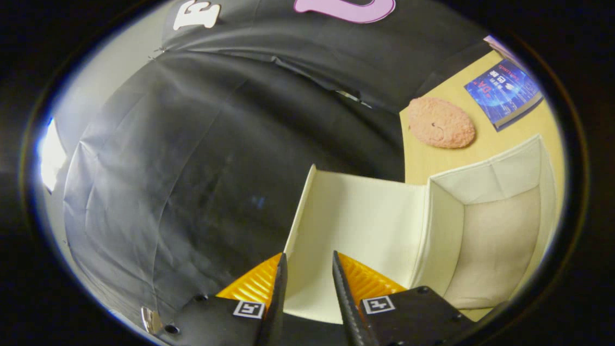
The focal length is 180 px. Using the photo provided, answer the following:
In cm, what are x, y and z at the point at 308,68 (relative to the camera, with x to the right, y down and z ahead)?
(0.3, -47.6, 58.9)

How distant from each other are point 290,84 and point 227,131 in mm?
302

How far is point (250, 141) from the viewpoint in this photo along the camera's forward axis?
0.492 m

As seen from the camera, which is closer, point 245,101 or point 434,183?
point 434,183

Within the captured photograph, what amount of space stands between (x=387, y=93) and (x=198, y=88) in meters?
0.722

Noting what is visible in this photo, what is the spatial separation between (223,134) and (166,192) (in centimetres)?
27.1

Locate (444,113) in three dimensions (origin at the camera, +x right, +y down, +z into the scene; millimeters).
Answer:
(291, -153, 278)

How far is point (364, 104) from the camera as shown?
2.163 feet

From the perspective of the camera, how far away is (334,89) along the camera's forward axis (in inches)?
24.80

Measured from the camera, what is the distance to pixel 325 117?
0.574m

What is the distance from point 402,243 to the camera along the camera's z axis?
167 millimetres

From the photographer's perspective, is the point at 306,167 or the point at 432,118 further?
the point at 306,167

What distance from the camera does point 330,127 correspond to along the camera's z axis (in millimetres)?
567

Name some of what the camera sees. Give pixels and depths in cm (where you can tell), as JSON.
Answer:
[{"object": "lid", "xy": [359, 233], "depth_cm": 17.8}, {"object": "storage box", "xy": [492, 238]}, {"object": "blue book", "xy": [505, 91]}, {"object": "pink fuzzy slipper", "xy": [440, 123], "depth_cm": 28.6}, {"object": "tan table", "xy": [435, 162], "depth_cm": 38.1}]

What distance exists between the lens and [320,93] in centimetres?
59.5

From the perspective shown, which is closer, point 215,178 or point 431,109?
point 431,109

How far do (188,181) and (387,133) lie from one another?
708mm

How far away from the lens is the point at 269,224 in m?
0.438
